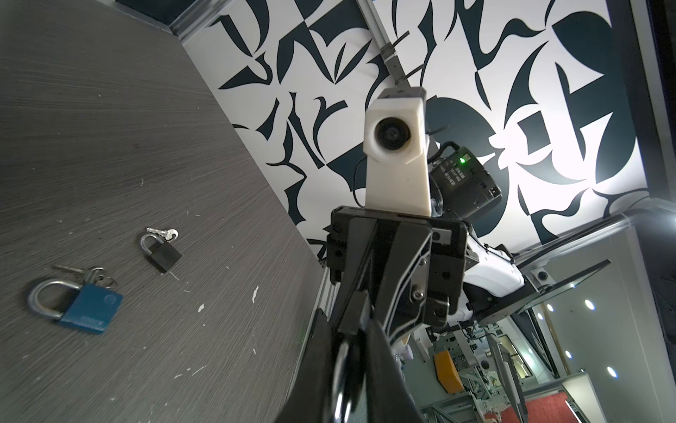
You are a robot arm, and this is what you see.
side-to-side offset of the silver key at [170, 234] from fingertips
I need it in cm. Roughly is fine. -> Left: 25 cm.
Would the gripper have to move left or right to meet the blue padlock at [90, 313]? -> Left.
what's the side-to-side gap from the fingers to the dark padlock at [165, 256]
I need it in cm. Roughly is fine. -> Left: 24 cm.
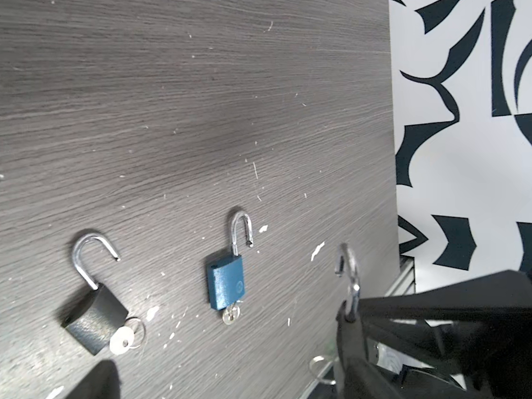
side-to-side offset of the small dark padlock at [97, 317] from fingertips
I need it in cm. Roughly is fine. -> Left: 8 cm.
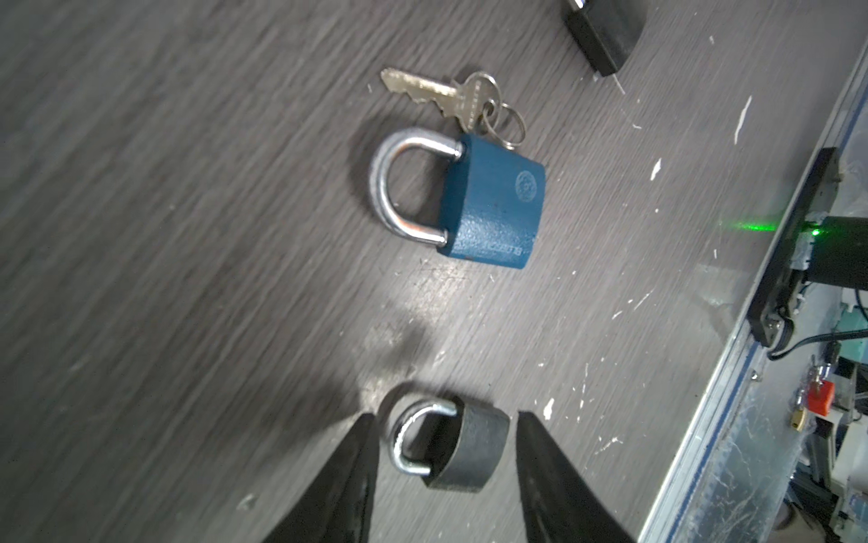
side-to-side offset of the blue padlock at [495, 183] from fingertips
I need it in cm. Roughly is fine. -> Right: 2 cm.
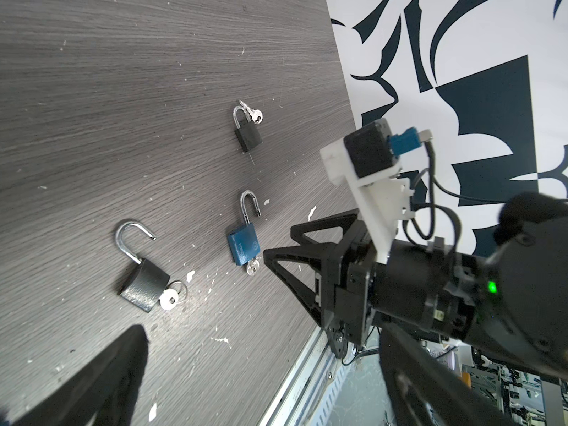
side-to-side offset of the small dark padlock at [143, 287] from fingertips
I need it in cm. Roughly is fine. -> Left: 9 cm.
